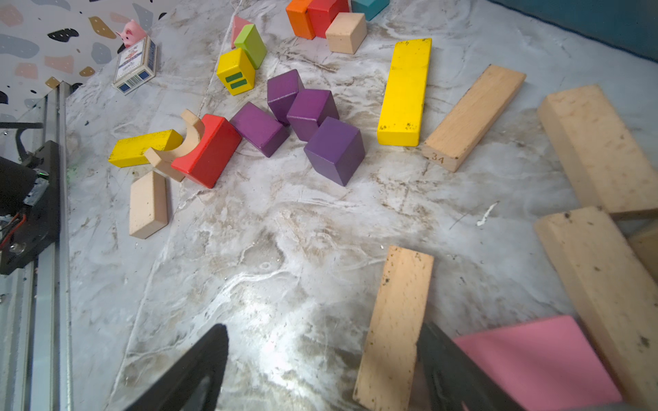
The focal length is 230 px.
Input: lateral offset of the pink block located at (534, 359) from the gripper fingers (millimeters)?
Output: right: 89 mm
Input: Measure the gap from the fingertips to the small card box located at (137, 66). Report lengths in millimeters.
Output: approximately 442 mm
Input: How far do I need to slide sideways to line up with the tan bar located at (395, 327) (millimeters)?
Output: right: 36 mm
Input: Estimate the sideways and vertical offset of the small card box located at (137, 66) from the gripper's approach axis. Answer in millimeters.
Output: left: 280 mm and up: 106 mm
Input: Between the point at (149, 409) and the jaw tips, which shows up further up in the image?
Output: the jaw tips
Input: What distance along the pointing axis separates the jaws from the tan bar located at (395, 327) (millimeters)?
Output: approximately 17 mm
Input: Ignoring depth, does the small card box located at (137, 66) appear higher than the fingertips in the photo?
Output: yes
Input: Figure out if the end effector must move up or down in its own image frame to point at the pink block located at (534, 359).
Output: down
